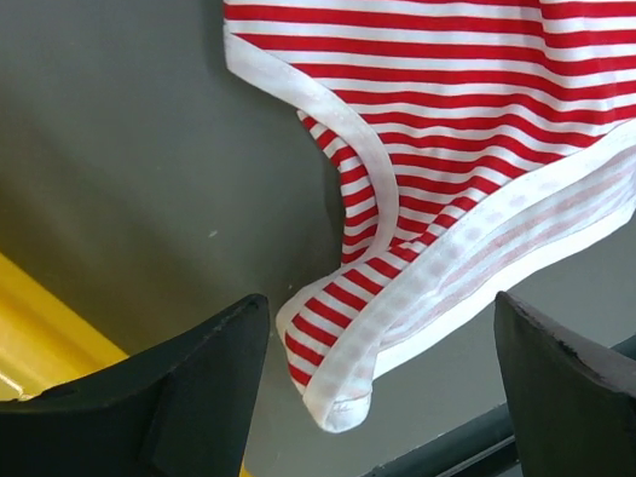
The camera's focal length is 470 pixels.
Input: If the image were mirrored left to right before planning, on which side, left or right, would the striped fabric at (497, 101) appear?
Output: left
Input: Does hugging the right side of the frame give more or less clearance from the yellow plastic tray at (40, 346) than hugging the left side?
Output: more
